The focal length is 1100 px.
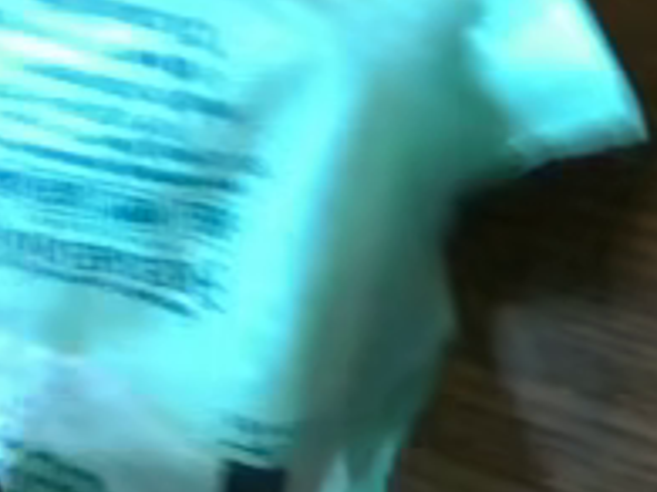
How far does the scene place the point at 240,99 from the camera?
0.075m

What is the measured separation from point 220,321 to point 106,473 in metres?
0.019

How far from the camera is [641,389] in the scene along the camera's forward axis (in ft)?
0.322

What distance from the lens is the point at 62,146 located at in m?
0.080

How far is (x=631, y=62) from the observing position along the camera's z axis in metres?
0.084

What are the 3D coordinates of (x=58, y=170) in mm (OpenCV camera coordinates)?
(-20, -6, 81)

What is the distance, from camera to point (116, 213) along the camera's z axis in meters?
0.081

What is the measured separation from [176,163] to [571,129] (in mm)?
29

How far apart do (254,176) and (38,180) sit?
0.018 meters

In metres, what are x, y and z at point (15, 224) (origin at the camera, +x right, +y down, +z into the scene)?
(-0.024, -0.002, 0.085)

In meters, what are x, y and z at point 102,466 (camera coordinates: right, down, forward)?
(-0.018, 0.018, 0.091)

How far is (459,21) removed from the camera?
75mm

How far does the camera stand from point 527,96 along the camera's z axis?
0.079 m

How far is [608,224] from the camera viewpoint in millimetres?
91

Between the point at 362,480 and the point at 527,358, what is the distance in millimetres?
19

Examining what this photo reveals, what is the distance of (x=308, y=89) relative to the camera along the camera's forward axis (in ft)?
0.242

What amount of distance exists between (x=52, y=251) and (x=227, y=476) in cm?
2.2

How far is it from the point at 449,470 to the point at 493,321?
19 mm
